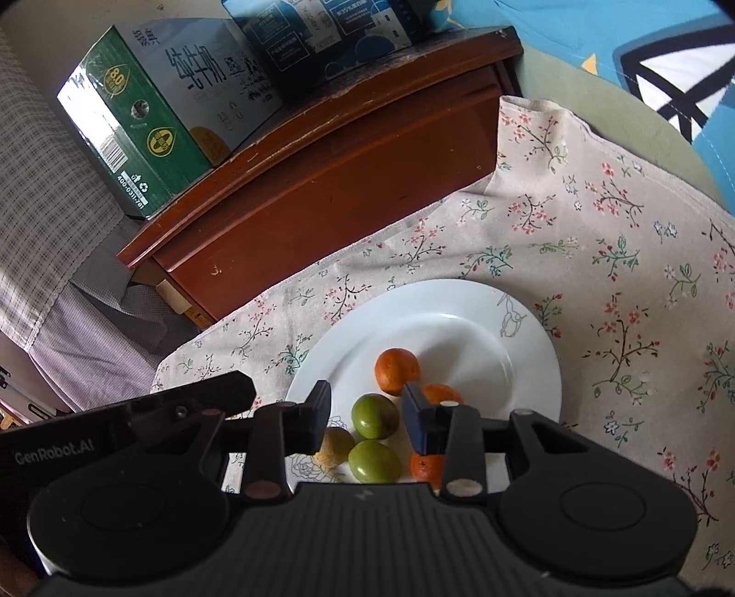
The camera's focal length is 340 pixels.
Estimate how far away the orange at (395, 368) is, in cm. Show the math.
Real size ≈ 3.1 cm
Opposite edges: (378, 384), (413, 354)
Size in the image = sqrt((413 - 378)^2 + (384 - 354)^2) = 46 px
Distance from the camera = focal length * real size / size in the image = 340 * 3.1 / 46 = 22.9 cm
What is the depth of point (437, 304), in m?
0.27
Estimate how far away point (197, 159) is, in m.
0.28
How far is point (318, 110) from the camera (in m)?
0.26
